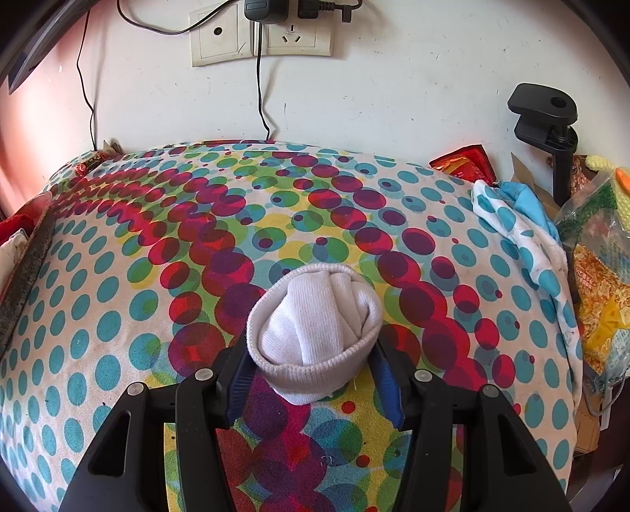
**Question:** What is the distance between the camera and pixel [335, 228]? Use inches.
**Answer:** 7.0 in

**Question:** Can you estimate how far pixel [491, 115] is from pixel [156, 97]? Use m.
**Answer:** 0.436 m

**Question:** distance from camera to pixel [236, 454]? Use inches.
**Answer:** 3.3 in

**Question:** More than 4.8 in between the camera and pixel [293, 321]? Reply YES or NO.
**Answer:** NO

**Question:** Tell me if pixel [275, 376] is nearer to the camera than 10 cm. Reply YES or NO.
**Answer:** YES

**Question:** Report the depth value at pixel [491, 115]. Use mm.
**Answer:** 182 mm

